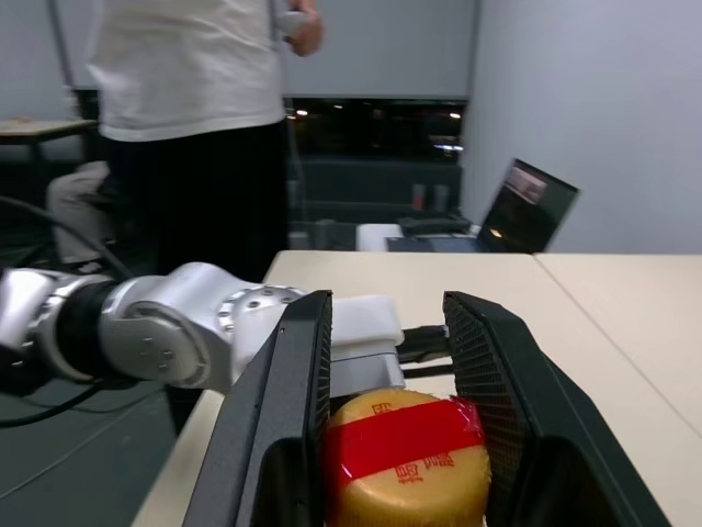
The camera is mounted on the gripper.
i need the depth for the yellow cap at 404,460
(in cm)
Maybe 6.9cm.
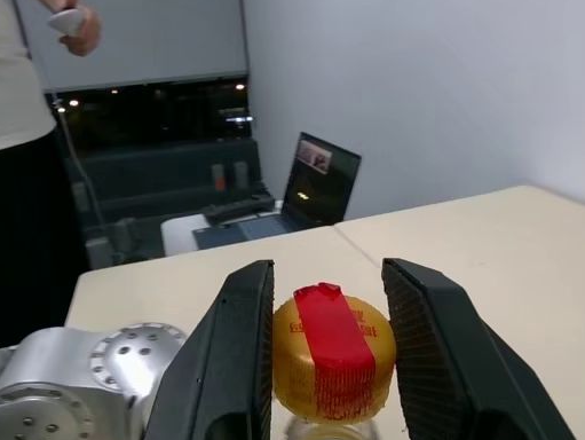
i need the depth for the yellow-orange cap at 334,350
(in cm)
Maybe 8.1cm.
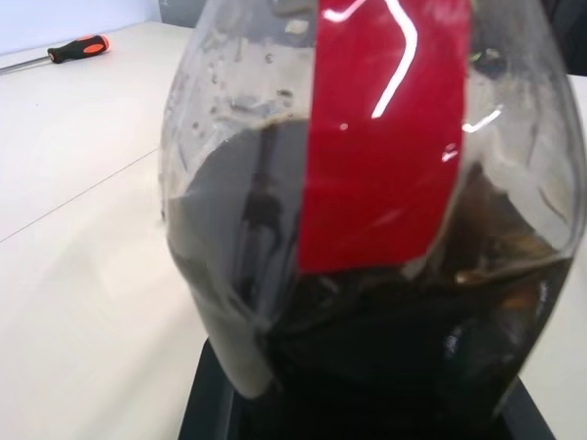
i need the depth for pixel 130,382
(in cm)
Maybe 16.2cm.
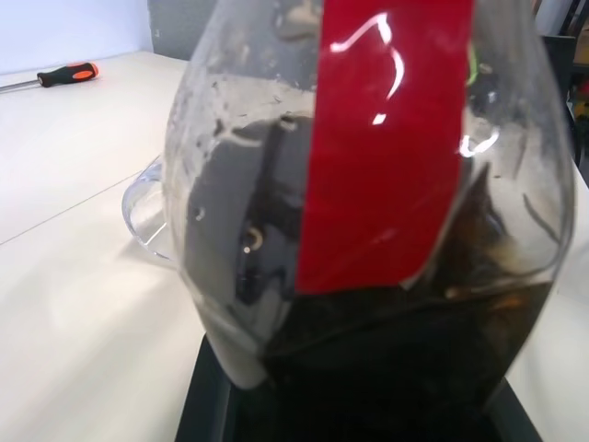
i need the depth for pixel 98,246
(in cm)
Maybe 24.3cm.
